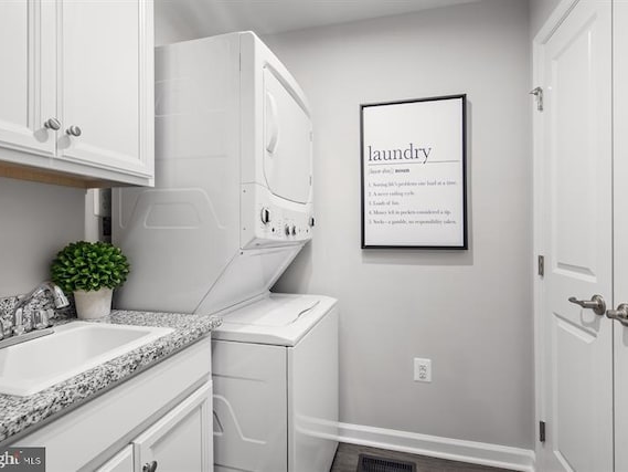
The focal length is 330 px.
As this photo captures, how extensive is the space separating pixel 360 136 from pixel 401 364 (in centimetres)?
143

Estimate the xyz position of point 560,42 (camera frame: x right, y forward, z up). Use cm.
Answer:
(112, 148, 88)

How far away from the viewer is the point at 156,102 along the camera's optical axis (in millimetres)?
1449

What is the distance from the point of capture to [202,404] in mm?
1233

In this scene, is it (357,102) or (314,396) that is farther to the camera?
(357,102)

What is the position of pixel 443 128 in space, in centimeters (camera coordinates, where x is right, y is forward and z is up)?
(76, 193, 63)

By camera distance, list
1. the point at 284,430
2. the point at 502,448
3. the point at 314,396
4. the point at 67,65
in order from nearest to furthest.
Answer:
the point at 67,65
the point at 284,430
the point at 314,396
the point at 502,448

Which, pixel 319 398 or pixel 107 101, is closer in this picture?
pixel 107 101

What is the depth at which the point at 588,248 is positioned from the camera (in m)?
1.28

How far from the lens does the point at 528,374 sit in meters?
1.84

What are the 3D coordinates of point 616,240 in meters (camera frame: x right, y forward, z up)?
(1.04, 1.12, -0.02)

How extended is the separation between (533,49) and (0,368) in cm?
255

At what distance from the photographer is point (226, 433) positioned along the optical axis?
1.36 meters

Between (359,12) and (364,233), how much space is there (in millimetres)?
1337

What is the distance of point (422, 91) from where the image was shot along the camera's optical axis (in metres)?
1.99

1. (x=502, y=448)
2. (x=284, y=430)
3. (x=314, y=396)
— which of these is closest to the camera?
(x=284, y=430)

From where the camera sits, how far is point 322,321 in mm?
1707

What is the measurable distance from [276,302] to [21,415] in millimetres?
1354

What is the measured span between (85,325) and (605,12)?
216cm

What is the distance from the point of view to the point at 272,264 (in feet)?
6.00

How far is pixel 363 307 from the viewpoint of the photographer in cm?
210

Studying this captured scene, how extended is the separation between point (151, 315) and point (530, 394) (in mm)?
2008

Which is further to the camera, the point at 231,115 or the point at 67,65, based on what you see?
the point at 231,115
